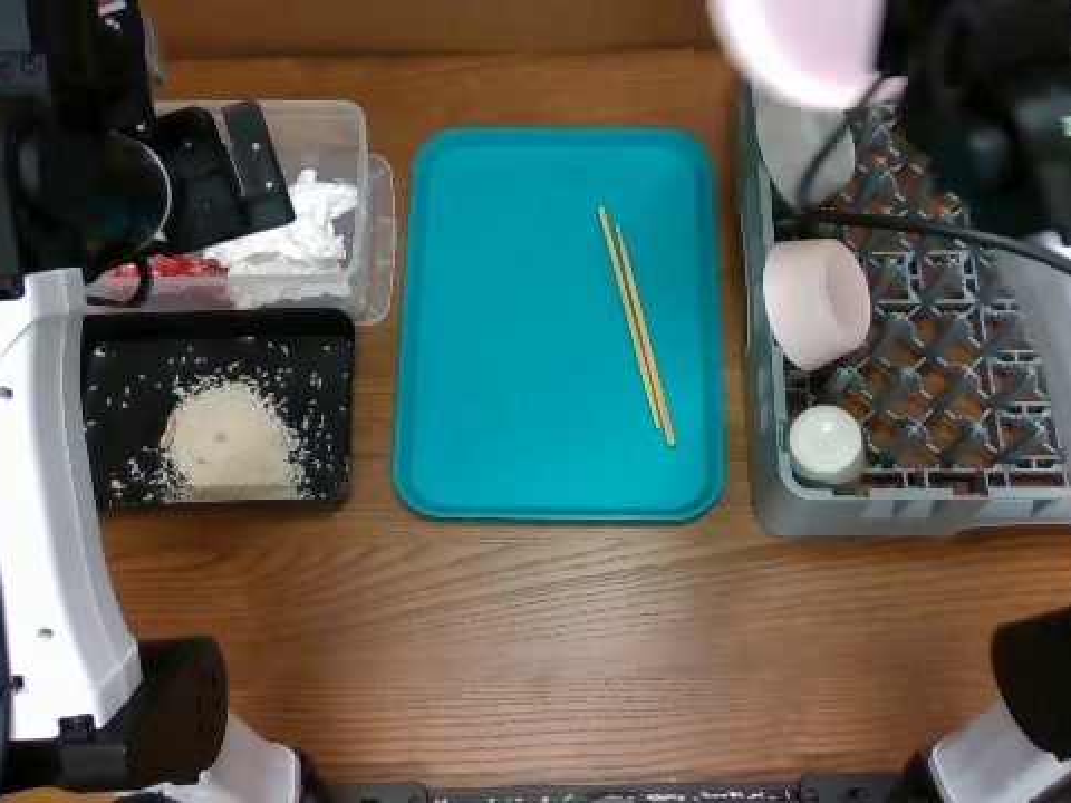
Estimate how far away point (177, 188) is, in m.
0.514
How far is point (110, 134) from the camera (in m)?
0.471
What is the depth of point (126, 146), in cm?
47.5
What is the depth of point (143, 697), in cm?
42.2
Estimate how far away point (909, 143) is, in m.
0.484
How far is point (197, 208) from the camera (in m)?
0.526
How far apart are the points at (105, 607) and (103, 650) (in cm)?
1.9
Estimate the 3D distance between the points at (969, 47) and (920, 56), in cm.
3.2
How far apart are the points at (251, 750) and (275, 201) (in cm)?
32.5
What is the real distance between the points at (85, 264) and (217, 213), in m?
0.077
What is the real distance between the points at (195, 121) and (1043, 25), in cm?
40.0
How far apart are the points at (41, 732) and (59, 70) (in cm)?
26.6
